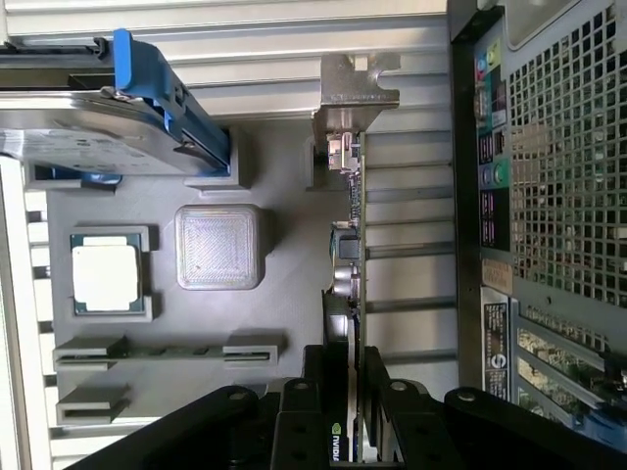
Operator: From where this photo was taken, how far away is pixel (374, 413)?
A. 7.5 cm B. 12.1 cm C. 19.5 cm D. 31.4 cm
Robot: B. 12.1 cm
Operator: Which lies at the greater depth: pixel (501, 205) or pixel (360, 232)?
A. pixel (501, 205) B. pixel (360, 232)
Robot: A. pixel (501, 205)
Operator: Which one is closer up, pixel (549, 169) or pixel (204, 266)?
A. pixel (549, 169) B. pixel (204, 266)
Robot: B. pixel (204, 266)
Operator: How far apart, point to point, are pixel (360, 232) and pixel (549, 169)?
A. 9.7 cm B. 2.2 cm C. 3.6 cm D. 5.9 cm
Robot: A. 9.7 cm
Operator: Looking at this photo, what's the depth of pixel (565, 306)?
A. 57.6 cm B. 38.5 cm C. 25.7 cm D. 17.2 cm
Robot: D. 17.2 cm
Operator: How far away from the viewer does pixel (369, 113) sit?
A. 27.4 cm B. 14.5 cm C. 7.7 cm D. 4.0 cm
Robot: B. 14.5 cm
